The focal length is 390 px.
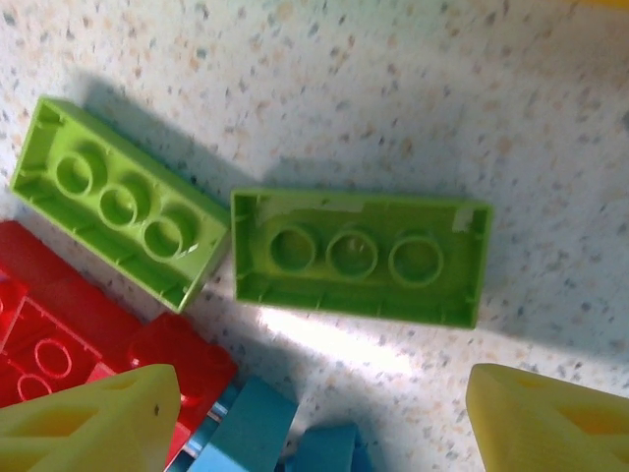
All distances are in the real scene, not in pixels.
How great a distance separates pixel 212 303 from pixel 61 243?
5.8 cm

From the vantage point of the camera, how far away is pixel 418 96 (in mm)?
97

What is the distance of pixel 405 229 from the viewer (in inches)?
3.88

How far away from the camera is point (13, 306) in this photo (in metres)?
0.118

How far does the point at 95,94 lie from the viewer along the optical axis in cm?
11.6

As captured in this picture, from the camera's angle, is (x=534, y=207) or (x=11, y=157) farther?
(x=11, y=157)

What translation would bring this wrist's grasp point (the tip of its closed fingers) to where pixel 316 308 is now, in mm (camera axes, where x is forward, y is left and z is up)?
(9, 1, 16)

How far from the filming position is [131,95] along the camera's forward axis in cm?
11.3

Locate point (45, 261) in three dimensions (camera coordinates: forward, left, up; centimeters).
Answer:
(12.8, 9.1, -0.7)

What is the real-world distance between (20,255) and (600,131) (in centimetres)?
17.1

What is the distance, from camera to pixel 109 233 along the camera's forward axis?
0.384 ft

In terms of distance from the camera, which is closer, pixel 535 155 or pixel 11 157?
pixel 535 155

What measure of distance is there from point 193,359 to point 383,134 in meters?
0.085

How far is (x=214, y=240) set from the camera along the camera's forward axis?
11.0 centimetres

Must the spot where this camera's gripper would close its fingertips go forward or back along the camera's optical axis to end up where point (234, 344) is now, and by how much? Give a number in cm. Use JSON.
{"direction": "forward", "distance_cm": 3.4}

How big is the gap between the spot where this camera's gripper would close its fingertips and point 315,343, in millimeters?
28

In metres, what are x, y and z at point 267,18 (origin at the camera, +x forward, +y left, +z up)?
(0.100, 0.013, 0.058)

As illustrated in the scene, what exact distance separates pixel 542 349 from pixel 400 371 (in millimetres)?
40

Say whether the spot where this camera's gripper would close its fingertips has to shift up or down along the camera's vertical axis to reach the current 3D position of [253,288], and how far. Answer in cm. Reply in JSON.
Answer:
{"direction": "up", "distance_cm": 2.1}

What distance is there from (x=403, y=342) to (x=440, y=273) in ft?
0.089

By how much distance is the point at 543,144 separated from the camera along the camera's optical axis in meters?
0.094

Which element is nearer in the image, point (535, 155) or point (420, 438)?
point (535, 155)

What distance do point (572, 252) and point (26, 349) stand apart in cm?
16.6

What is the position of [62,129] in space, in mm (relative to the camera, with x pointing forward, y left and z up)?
(112, 74, 32)

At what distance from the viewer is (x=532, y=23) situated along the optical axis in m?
0.088
